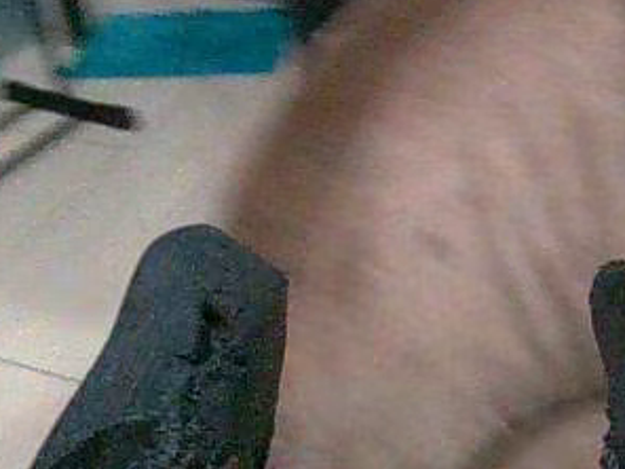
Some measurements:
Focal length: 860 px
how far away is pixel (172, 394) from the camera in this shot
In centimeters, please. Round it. 7
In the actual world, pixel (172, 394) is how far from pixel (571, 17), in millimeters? 523
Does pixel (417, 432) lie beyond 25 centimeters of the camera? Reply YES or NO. YES
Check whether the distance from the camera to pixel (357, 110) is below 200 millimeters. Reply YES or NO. NO
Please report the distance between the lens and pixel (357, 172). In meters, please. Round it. 0.49
